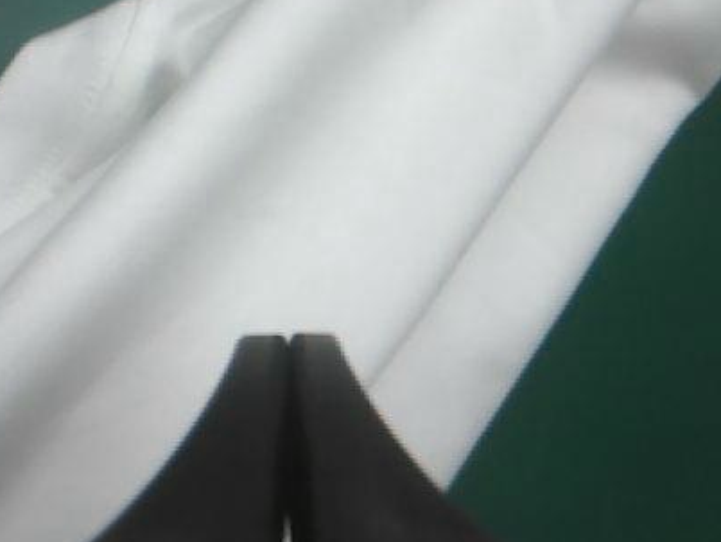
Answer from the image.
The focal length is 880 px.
<question>Compare the surface at (508, 262) with the surface at (115, 390): which one is closer to the camera?
A: the surface at (508, 262) B: the surface at (115, 390)</question>
<answer>B</answer>
<question>How far away does the surface at (544, 331) sit from the point where this was shot?
A: 25.5 centimetres B: 46.2 centimetres C: 83.9 centimetres</question>
<answer>A</answer>
<question>Camera-wise, the surface at (564, 472) or the surface at (205, 151), which is closer?
A: the surface at (205, 151) B: the surface at (564, 472)</question>
<answer>A</answer>
<question>I need the actual distance from the surface at (564, 472) to the surface at (544, 331), not the on-screen one.
A: 1.5 centimetres B: 3.8 centimetres C: 0.9 centimetres D: 2.3 centimetres</question>
<answer>B</answer>
<question>Distance of the surface at (359, 390) from camera < 5.5 centimetres?
A: No B: Yes</question>
<answer>A</answer>
